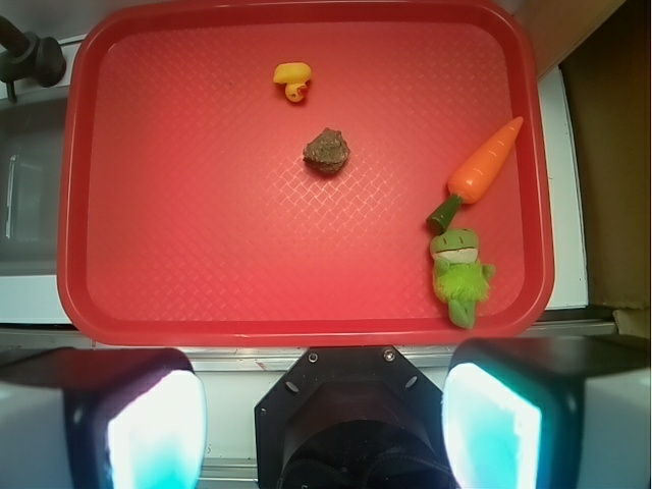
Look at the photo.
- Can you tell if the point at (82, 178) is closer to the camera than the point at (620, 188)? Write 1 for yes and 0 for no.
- 0
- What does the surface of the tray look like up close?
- It has a fine, raised crisscross texture.
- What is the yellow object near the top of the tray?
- A small toy duck
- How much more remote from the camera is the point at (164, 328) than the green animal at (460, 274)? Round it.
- 4 cm
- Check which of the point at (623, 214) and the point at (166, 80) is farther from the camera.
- The point at (166, 80)
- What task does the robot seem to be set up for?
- Picking up or sorting small objects
